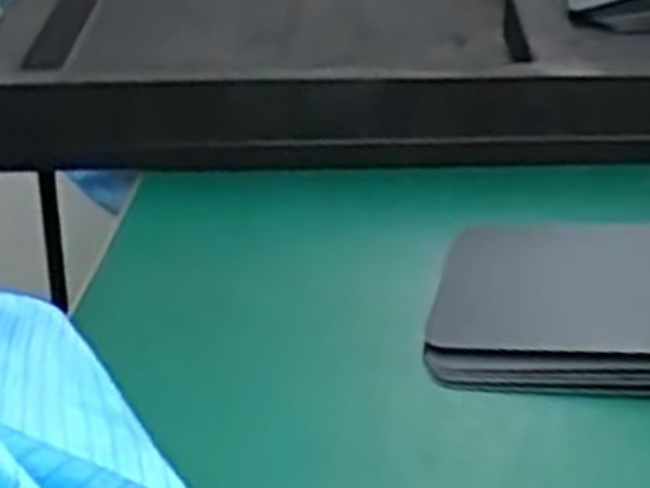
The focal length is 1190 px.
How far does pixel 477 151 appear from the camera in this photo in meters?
0.451

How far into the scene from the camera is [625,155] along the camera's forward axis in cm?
44.5

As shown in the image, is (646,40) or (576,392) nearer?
(576,392)

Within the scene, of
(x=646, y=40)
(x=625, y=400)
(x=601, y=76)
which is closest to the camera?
(x=625, y=400)

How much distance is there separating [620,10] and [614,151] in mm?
111

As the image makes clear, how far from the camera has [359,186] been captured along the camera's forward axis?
443mm

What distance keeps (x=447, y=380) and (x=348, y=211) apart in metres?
0.101

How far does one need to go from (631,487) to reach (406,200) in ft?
0.522

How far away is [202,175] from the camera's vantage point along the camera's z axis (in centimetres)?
44.9

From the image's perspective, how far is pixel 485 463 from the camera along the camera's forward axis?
310mm

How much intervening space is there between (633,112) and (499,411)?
0.160 m

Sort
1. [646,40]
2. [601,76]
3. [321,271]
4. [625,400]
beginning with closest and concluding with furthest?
[625,400], [321,271], [601,76], [646,40]

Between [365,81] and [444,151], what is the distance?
0.041 m

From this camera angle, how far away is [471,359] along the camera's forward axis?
1.120 ft

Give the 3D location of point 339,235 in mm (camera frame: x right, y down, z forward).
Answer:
(5, -3, 409)

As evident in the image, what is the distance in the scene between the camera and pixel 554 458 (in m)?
0.310

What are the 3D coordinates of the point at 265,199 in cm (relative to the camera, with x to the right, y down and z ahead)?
(-2.1, -1.6, 43.6)

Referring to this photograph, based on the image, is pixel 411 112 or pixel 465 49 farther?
pixel 465 49

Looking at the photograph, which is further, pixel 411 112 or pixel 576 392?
pixel 411 112

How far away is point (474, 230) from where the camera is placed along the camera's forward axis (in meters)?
0.403

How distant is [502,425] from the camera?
12.70 inches

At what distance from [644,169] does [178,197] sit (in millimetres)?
174

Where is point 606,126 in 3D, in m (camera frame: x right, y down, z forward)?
(0.106, -0.044, 0.440)
